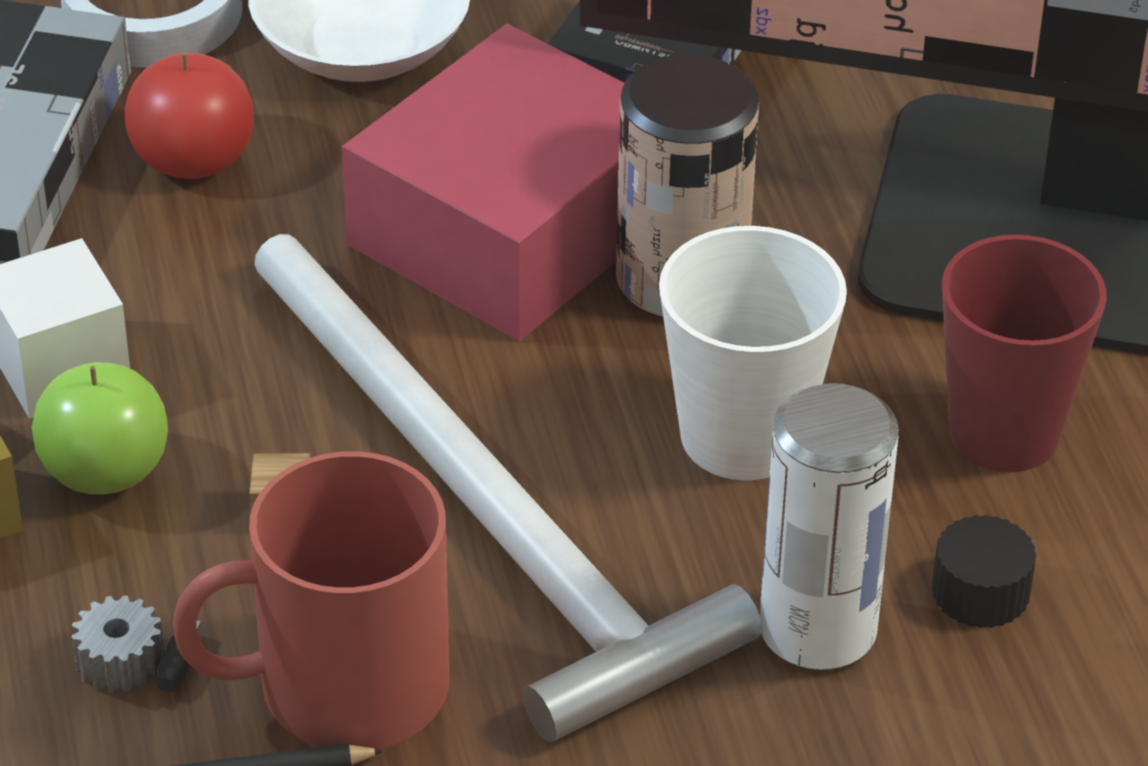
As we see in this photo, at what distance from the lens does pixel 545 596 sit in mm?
1527

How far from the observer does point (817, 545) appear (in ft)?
4.713

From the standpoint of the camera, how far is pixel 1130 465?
5.220 ft

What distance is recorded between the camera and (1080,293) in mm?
1563

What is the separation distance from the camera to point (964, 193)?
67.64 inches

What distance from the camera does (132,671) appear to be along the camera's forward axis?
4.853 feet

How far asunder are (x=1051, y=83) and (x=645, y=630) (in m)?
0.367

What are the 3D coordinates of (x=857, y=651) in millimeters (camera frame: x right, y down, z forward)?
(126, 119, 1491)

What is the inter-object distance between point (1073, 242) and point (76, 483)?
51.6cm

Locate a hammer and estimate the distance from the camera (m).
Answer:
(515, 520), 1.528 m

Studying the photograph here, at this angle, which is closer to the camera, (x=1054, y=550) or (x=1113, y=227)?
(x=1054, y=550)

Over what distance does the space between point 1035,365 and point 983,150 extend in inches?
9.63

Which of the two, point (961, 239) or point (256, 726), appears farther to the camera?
point (961, 239)

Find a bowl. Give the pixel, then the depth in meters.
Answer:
(358,33), 1.818 meters

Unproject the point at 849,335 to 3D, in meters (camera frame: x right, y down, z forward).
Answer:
(0.136, -0.023, 1.655)

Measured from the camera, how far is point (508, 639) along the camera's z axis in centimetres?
150.8

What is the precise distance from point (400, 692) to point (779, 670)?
0.575 feet

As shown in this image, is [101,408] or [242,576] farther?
[101,408]

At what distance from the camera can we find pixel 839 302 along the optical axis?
60.25 inches
